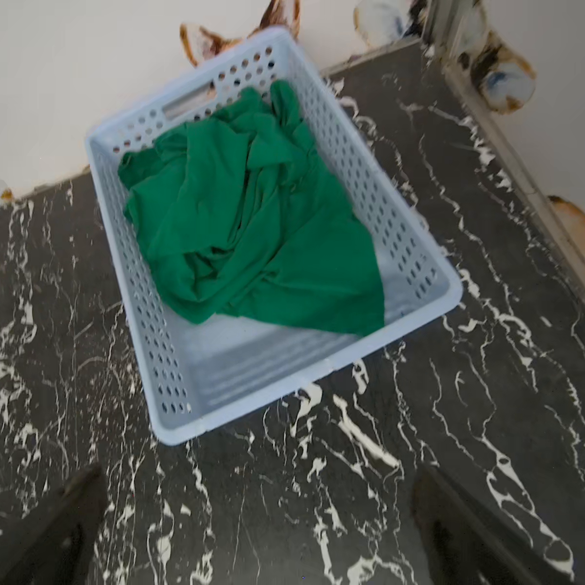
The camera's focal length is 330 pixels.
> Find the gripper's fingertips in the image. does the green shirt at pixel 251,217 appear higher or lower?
In the image, the green shirt at pixel 251,217 appears higher than the gripper's fingertips.
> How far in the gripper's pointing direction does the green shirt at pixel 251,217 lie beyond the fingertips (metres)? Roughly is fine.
0.30 m.
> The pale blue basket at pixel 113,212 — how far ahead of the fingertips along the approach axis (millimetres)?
It's 288 mm.
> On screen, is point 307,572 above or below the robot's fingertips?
Point 307,572 appears below the robot's fingertips in the image.
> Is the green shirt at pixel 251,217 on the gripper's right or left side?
Confirmed: left.
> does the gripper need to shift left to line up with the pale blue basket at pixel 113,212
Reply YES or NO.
YES
